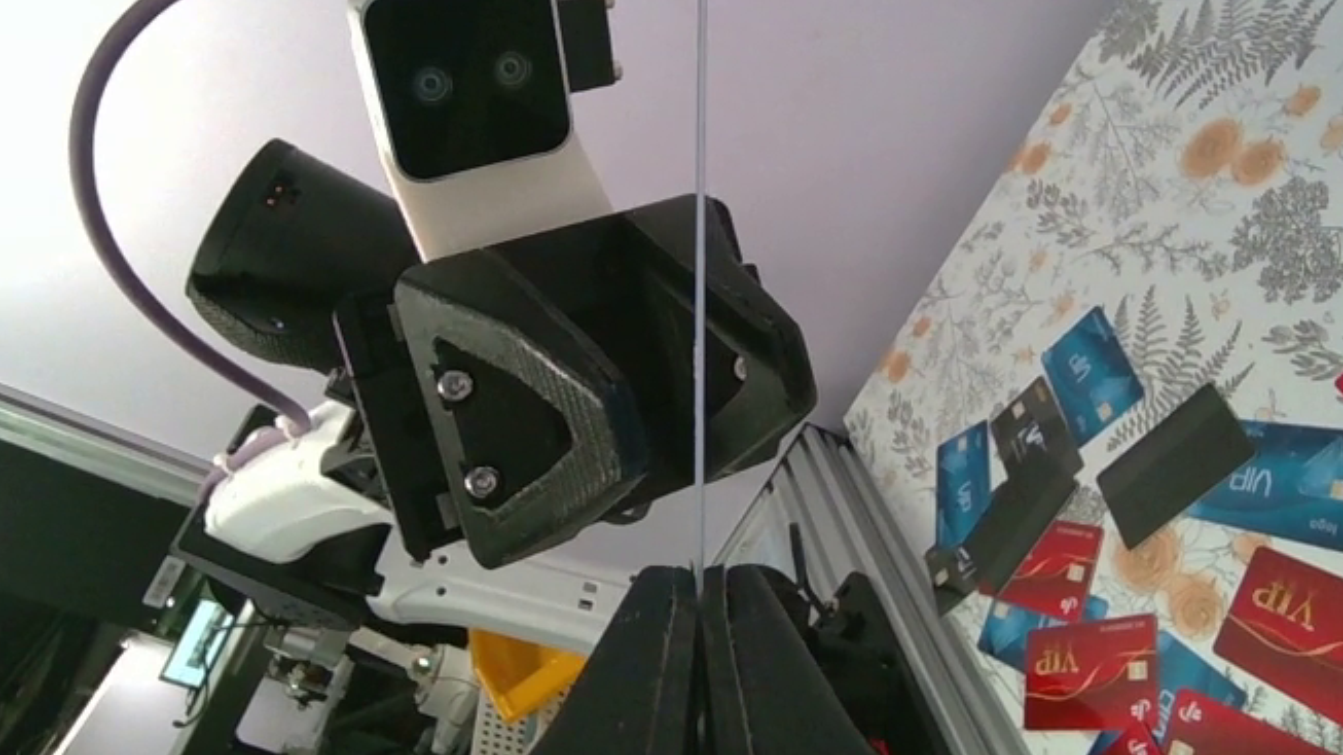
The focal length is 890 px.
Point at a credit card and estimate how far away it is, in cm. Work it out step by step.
Location: (1292, 496)
Endpoints: (1273, 534), (1298, 425)
Span in pixels = sqrt((1298 - 1273)**2 + (534 - 425)**2) = 112 px
Real span ~ 5.2 cm
Depth = focal length * real span / span in pixels = 890 * 5.2 / 112 = 41.3 cm
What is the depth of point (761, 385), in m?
0.15
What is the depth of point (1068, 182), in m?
0.65
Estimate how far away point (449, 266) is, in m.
0.18
